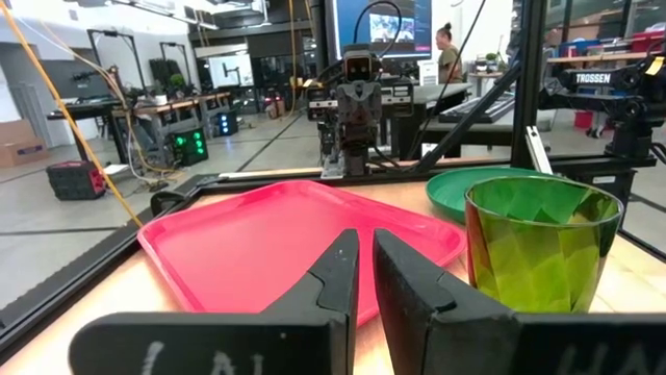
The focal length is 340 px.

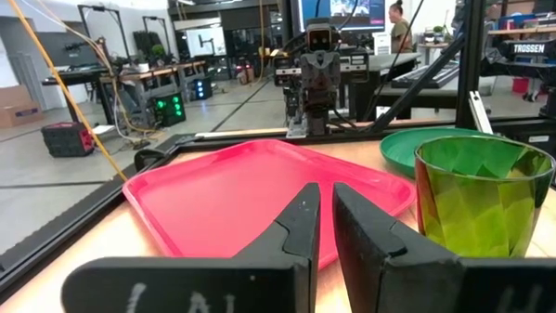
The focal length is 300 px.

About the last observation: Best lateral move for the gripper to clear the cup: left.
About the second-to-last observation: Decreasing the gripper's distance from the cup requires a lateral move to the right.
